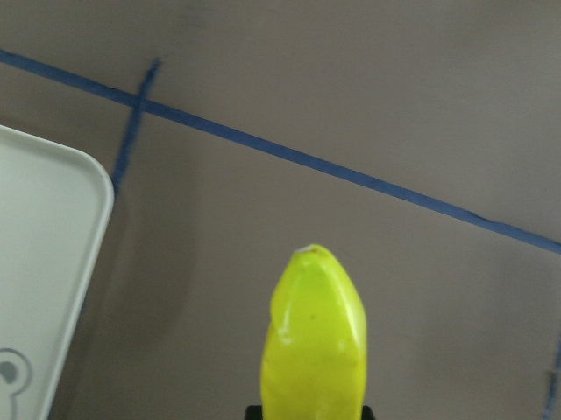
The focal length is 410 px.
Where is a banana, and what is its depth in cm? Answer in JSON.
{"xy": [314, 354], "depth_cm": 14.4}
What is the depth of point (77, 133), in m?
0.312
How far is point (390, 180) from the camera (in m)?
0.345
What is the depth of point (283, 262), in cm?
33.1
